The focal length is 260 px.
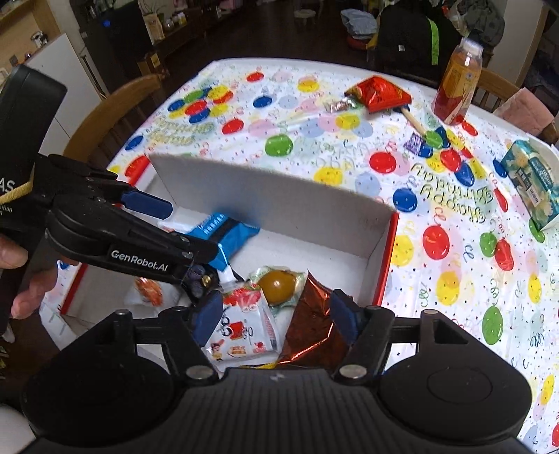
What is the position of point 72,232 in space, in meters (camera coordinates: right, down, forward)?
(-0.093, 0.000, 0.093)

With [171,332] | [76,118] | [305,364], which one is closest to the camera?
[171,332]

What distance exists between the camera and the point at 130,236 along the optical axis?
0.12 m

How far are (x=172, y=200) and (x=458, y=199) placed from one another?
16.82 inches

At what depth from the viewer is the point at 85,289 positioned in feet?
0.71

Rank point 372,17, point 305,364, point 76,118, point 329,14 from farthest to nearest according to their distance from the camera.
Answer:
1. point 329,14
2. point 372,17
3. point 76,118
4. point 305,364

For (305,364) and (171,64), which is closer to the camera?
(305,364)

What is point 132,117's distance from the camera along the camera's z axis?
0.62 m

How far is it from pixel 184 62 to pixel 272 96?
2321 millimetres

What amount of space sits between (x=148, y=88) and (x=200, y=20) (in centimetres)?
257.1

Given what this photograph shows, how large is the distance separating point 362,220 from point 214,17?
135.82 inches

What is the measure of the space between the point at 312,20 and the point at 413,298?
3344 millimetres

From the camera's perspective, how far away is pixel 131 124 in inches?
24.61

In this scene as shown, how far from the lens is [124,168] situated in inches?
16.34

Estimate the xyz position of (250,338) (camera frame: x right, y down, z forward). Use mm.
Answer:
(-24, 99, 232)

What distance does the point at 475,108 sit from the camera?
43.6 cm

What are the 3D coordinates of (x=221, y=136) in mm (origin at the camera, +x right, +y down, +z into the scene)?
(-95, -166, 423)

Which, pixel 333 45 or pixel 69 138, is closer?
pixel 69 138

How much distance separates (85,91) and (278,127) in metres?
1.89

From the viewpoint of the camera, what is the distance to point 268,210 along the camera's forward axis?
11.42 inches

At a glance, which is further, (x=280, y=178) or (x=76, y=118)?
(x=76, y=118)

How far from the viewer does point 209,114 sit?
46.0 centimetres

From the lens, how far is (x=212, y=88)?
50.9cm
